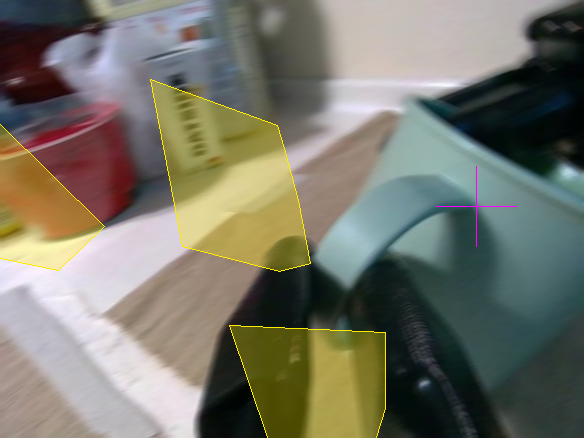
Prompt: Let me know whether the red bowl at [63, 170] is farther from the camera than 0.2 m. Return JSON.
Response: {"answer": true}

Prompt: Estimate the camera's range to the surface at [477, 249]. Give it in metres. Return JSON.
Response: {"answer_m": 0.101}

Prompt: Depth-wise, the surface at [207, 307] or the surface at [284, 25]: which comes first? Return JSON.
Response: {"answer": "surface at [207, 307]"}

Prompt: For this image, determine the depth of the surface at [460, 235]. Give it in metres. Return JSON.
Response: {"answer_m": 0.102}

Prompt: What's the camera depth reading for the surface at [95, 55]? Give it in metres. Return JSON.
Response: {"answer_m": 0.333}

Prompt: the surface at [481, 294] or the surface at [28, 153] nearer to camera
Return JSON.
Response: {"answer": "surface at [481, 294]"}

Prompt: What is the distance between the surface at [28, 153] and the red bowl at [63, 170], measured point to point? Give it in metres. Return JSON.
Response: {"answer_m": 0.025}

